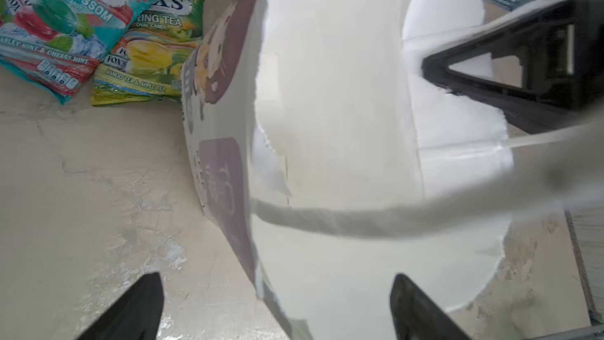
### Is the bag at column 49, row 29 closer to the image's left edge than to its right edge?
yes

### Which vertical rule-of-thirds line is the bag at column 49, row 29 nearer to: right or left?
left

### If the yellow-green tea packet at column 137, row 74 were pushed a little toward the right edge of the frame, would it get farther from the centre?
no

